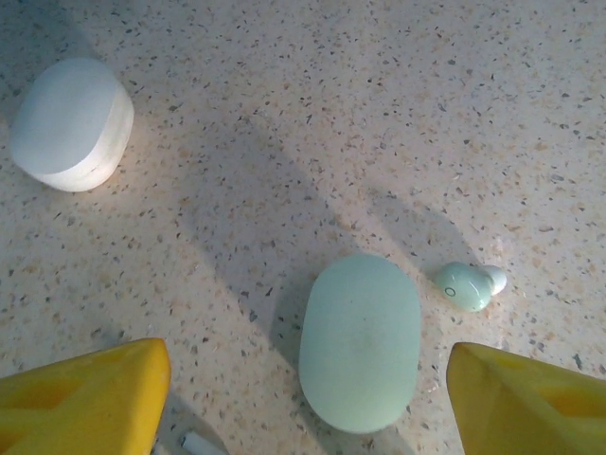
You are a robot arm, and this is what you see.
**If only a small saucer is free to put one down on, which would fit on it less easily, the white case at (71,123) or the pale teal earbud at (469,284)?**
The white case.

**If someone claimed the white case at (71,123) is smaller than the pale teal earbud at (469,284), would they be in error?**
Yes.

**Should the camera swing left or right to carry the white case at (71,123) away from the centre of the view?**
Right.

